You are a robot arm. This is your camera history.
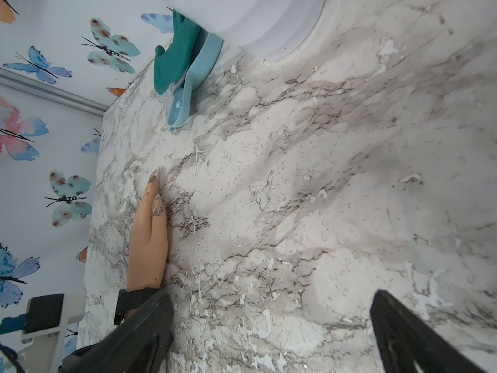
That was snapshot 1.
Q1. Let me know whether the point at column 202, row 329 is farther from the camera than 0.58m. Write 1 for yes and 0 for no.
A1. 0

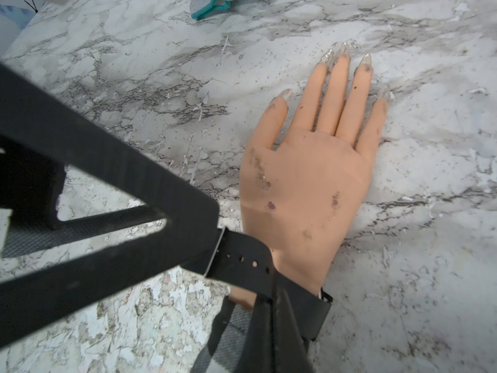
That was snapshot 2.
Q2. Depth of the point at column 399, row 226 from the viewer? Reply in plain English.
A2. It's 0.137m away.

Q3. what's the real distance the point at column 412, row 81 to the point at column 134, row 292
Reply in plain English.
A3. Best guess: 0.291m.

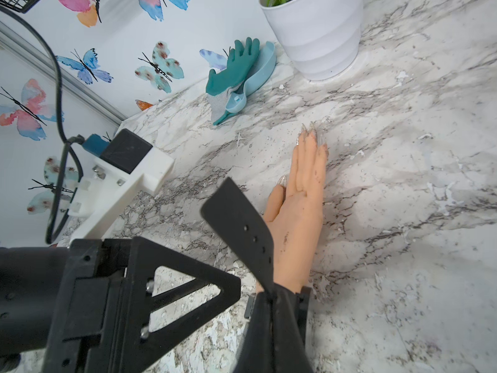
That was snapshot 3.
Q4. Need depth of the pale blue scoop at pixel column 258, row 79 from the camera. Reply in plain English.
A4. 0.379m from the camera.

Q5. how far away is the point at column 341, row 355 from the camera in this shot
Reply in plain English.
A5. It's roughly 0.166m from the lens.

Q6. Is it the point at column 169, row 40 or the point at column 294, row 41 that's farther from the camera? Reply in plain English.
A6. My answer is the point at column 169, row 40.

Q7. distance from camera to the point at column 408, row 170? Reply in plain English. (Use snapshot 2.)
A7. 0.147m or so.

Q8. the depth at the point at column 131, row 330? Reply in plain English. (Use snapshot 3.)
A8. It's about 0.111m away.

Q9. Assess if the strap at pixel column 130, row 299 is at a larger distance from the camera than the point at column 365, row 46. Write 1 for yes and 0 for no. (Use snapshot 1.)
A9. 1

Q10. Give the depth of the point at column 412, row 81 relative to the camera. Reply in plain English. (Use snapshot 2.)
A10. It's roughly 0.170m from the lens.

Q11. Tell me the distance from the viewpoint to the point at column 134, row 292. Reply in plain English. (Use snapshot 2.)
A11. The camera is 0.186m from the point at column 134, row 292.

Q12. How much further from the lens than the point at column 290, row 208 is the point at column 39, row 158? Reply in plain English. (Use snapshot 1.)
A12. Approximately 0.444m.

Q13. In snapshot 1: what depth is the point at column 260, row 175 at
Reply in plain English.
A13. Looks like 0.220m.

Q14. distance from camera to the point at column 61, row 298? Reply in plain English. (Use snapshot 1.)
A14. Estimated at 0.233m.

